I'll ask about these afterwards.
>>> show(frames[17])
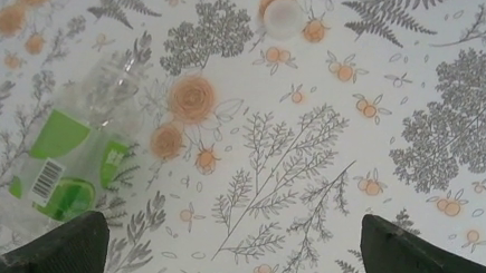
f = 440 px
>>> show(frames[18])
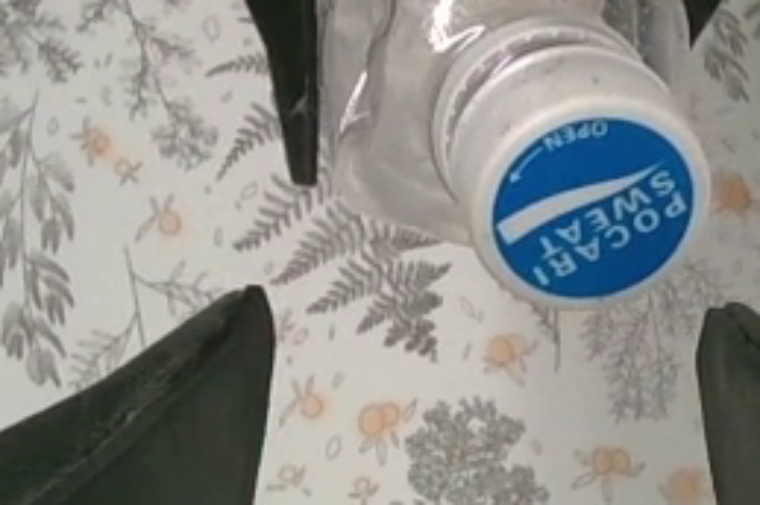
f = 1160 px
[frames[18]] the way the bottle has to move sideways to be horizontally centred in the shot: left.
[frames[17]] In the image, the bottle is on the left.
